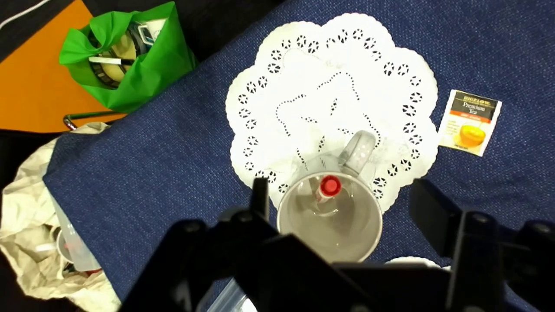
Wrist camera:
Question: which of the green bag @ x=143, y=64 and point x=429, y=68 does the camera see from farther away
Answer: Farther: the green bag @ x=143, y=64

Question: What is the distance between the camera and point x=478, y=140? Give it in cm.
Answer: Looks like 36.2 cm.

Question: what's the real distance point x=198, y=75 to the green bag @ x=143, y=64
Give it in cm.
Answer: Close to 58.3 cm.

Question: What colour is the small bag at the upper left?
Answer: The small bag is bright green.

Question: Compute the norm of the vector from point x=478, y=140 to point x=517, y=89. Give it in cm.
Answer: It's about 6.7 cm.

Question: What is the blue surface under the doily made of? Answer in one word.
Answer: Fabric

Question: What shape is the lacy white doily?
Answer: Round with scalloped edges

